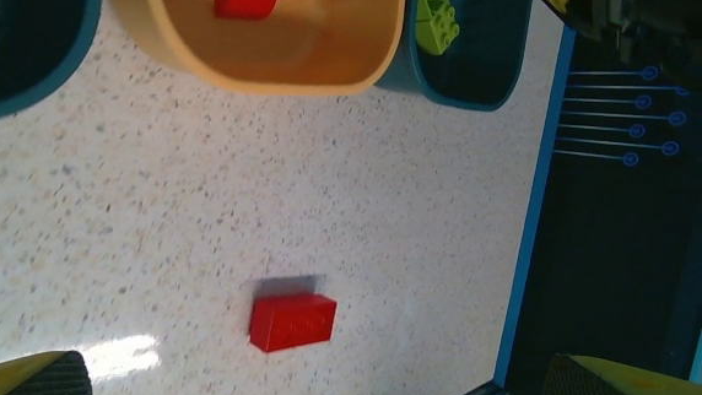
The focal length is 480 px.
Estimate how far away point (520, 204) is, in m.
0.620
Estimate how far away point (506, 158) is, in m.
0.565
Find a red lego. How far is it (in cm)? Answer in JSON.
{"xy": [286, 320], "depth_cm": 33.0}
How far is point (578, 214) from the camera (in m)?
0.655
